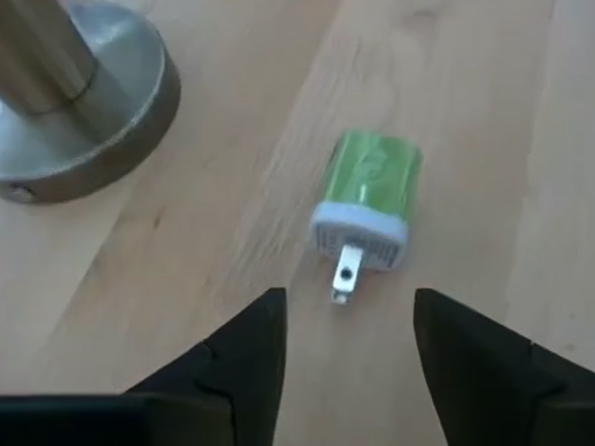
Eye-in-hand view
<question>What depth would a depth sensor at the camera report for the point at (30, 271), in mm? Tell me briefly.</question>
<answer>160 millimetres or so.</answer>
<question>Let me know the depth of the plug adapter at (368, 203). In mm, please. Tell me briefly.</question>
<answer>123 millimetres or so.</answer>
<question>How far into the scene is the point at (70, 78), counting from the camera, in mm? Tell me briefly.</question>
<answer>Around 166 millimetres.</answer>
